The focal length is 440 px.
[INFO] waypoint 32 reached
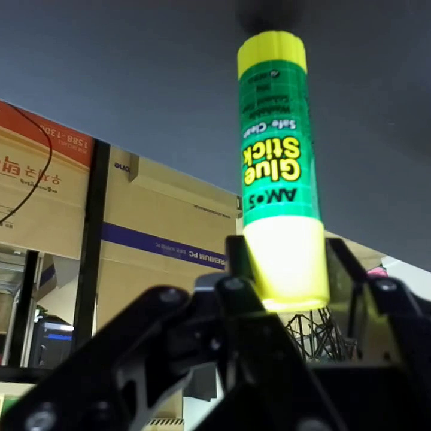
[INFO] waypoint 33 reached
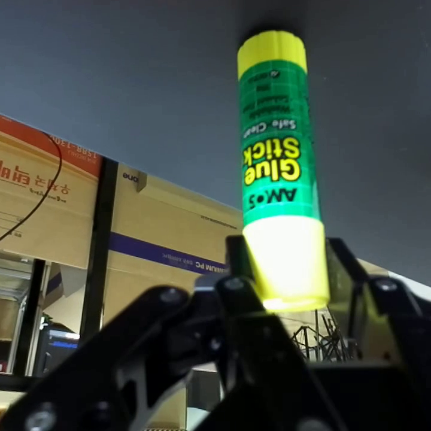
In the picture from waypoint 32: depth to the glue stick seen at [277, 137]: 167 mm.
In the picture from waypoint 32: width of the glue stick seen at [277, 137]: 28 mm.
